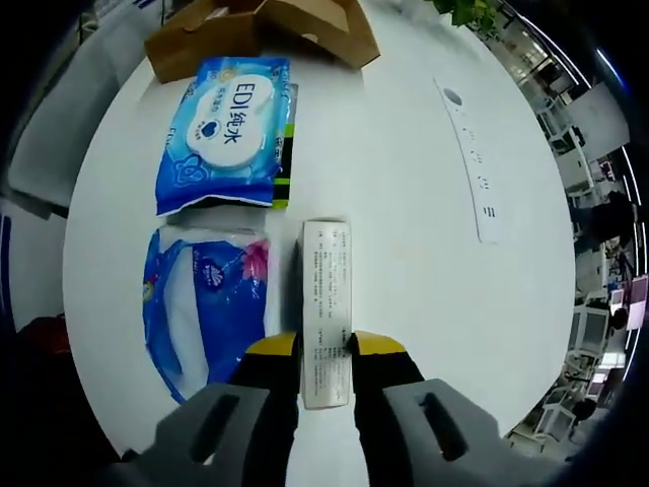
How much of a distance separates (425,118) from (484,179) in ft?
0.395

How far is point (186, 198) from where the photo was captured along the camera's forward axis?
0.431 ft

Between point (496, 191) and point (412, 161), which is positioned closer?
point (412, 161)

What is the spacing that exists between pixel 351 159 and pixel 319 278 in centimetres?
13.3

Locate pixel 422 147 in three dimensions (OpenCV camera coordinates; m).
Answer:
(0.116, -0.110, 0.220)

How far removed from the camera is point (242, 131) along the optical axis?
5.89 inches

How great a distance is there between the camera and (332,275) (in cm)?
11.7

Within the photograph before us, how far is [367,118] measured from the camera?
0.699 ft

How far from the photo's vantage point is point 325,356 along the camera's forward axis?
10.2cm

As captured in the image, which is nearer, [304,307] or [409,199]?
[304,307]

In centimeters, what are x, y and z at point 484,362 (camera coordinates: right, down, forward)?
(21.3, 16.5, 19.0)

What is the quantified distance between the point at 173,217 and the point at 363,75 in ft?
0.955

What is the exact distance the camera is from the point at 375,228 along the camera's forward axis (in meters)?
0.191

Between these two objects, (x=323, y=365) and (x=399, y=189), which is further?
(x=399, y=189)

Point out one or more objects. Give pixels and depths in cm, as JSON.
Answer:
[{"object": "long white strip", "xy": [469, 152], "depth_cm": 23.7}]

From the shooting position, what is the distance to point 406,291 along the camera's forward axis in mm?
186

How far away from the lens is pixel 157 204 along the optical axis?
0.127 meters

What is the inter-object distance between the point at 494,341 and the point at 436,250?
17.2 cm
